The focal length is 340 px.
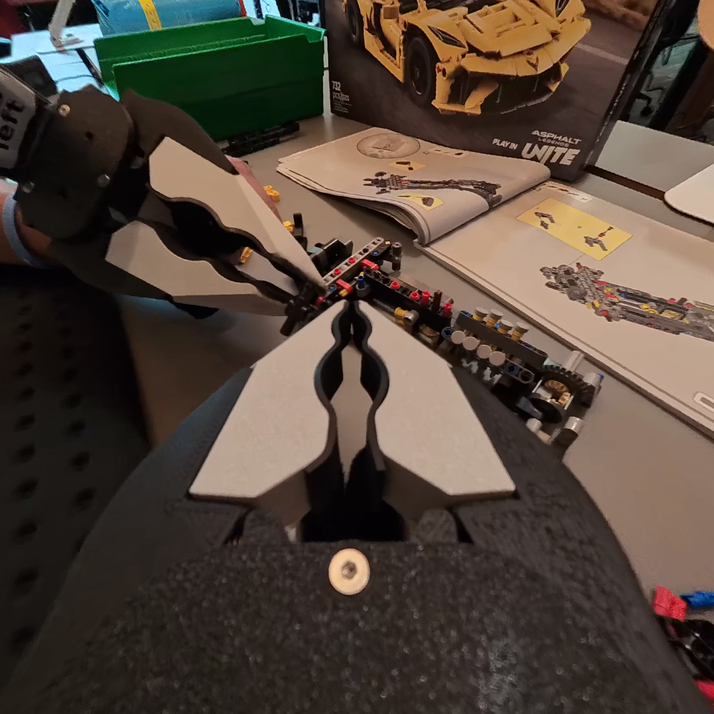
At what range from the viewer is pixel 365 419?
0.203m

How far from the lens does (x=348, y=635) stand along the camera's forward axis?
0.046 meters

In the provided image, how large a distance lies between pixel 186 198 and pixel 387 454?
14.5 cm

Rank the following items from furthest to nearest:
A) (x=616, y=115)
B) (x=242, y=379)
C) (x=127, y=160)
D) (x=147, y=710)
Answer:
(x=616, y=115)
(x=127, y=160)
(x=242, y=379)
(x=147, y=710)

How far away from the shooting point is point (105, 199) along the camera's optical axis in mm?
154

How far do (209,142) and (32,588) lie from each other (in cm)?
20.2

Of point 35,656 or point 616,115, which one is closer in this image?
point 35,656

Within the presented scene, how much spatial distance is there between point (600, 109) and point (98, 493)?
488 millimetres

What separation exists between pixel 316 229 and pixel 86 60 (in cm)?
104.7

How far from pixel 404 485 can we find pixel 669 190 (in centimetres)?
46.1

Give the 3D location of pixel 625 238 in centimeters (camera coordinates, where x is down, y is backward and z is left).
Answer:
(-10.5, -29.5, -23.7)

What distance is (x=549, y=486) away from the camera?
67mm

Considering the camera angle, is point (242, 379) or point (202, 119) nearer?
point (242, 379)

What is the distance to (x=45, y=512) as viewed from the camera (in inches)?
6.29

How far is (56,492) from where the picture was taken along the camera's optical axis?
16.5 cm

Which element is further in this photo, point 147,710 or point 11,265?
point 11,265

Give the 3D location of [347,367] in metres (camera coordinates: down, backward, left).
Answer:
(0.006, -0.228, 0.007)

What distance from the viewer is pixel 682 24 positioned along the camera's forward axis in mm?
1289

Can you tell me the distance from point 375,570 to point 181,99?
56.3 centimetres

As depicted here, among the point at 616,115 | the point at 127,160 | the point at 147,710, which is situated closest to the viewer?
the point at 147,710

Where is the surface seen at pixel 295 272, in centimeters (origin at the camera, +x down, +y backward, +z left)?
(-3.7, -14.6, 2.7)

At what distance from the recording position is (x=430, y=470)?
0.228ft

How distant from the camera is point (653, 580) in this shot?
15.3 centimetres
